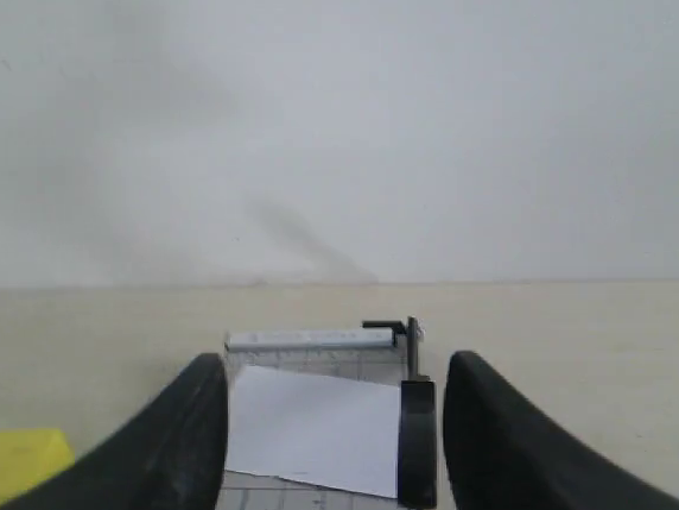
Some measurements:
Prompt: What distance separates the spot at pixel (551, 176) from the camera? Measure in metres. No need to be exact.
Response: From the viewpoint of this photo, the spot at pixel (551, 176) is 0.62 metres away.

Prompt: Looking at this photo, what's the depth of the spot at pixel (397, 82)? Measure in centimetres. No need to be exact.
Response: The distance from the camera to the spot at pixel (397, 82) is 58 centimetres.

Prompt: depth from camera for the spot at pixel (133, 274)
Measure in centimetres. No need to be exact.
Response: The camera sees the spot at pixel (133, 274) at a depth of 77 centimetres.

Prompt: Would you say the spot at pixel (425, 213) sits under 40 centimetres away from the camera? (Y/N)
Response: N

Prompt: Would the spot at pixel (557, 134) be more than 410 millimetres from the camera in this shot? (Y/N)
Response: Y

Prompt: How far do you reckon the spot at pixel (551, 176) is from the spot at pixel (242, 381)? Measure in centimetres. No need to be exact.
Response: Going straight from the spot at pixel (551, 176) to the spot at pixel (242, 381) covers 38 centimetres.

